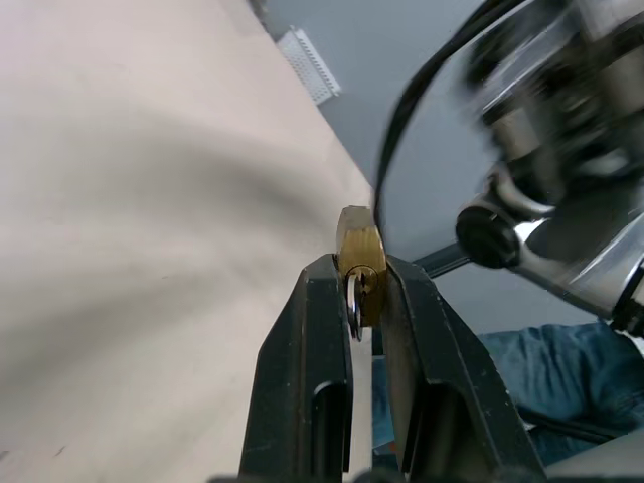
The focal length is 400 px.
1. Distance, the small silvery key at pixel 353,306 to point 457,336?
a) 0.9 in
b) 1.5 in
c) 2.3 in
a)
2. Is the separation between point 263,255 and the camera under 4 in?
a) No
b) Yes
a)
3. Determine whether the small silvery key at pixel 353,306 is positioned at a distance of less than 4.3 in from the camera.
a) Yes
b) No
a)
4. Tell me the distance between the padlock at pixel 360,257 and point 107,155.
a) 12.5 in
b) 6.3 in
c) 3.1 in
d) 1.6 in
b)
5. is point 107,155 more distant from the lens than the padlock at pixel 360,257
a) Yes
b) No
a)
